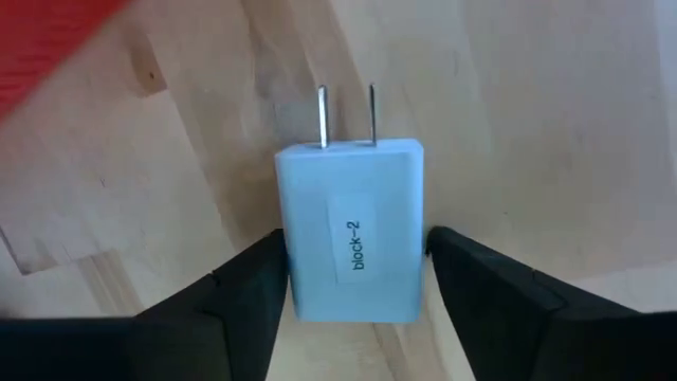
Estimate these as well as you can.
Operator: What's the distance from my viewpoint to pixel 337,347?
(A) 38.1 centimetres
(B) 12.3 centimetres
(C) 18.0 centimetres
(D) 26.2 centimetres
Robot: B
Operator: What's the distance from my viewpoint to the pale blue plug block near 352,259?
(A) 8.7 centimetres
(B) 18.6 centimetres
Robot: A
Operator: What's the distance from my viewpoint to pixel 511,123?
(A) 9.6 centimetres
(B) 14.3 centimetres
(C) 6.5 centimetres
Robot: A
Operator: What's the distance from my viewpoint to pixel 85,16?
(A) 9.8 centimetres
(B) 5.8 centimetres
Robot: A
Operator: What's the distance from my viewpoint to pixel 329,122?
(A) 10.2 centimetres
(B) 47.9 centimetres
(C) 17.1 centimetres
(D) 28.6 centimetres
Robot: A
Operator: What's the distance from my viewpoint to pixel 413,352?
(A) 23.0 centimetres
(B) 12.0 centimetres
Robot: B
